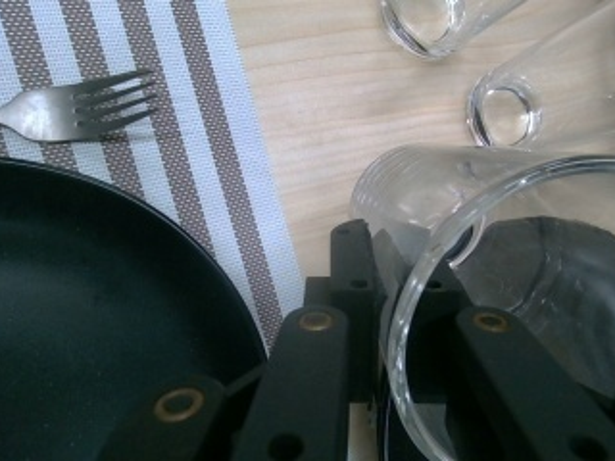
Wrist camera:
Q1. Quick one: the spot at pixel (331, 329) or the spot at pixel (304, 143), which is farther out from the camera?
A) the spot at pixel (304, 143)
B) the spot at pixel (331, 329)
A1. A

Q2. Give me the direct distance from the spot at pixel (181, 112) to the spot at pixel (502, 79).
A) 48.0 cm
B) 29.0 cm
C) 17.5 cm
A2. C

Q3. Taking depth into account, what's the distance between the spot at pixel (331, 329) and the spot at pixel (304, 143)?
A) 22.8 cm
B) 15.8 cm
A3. B

